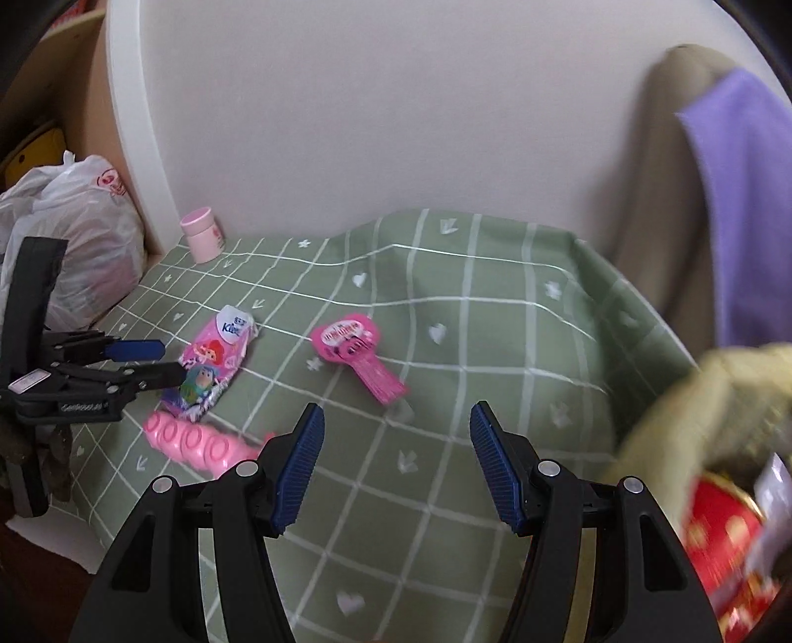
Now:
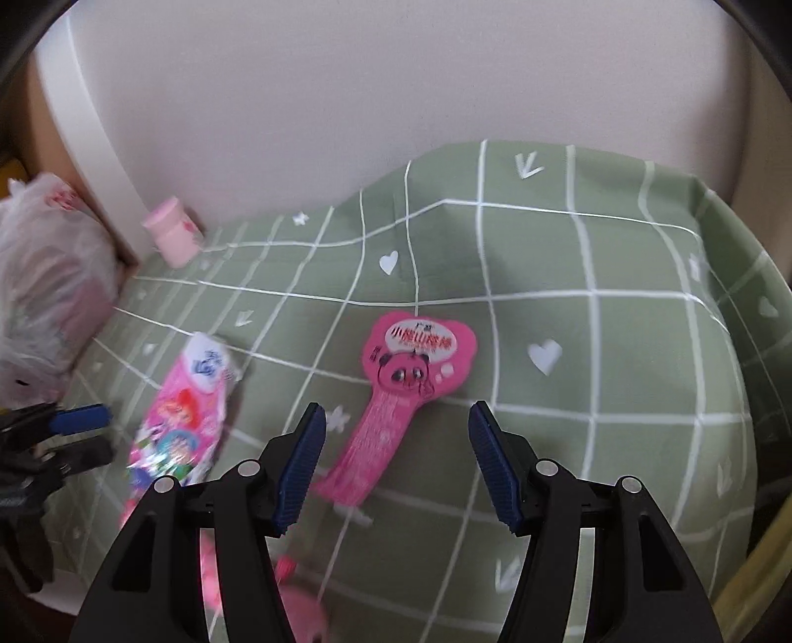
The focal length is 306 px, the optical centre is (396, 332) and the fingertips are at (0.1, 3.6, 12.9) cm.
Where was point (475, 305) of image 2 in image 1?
[404, 306]
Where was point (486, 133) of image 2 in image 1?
[431, 202]
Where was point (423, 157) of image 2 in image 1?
[389, 215]
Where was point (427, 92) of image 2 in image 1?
[396, 173]
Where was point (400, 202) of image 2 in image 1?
[371, 242]
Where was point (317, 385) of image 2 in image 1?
[306, 345]
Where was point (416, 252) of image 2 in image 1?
[376, 274]
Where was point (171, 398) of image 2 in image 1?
[203, 344]
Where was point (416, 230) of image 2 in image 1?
[378, 260]
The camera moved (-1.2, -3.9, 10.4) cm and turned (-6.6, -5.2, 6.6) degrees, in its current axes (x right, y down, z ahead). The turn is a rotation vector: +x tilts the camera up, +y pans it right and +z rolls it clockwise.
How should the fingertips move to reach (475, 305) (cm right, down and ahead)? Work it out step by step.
Same point in image 1: (404, 306)
Lens distortion: small
Corrected for the turn = (404, 306) rotated by (6.6, 5.2, -6.6) degrees = (427, 267)
Disparity in x = 427 - 475 = -48 px
Pixels from centre = 427 - 396 = 31 px
Depth = (focal length × move right - pixels from centre × move ahead) / disparity = (306 × (-1.2) - 31 × 10.4) / (-48) = (-367.2 - 322.4) / (-48) = -689.6 / (-48) = 14.4 cm
Right of the camera = (x - centre x) × depth / focal length = (475 - 396) × 14.4 / 306 = 3.7 cm
Down from the camera = (y - centre y) × depth / focal length = (305 - 332) × 14.4 / 306 = -1.3 cm
Offset = (right, down, depth) - fingertips = (3.7, -1.3, 14.4) - (0.1, 3.6, 12.9) = (3.6, -4.9, 1.5) cm
Is that point where the fingertips would close? no
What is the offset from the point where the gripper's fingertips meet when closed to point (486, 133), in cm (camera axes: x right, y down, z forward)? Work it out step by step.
Same point in image 1: (431, 202)
Lens distortion: too large to triangulate
Depth by eye ≈ 14.7 cm
Right of the camera ≈ 5.3 cm
Down from the camera ≈ -11.8 cm
Offset = (right, down, depth) - fingertips = (5.3, -11.8, 14.7) - (0.1, 3.6, 12.9) = (5.2, -15.4, 1.8) cm
Is that point where the fingertips would close? no
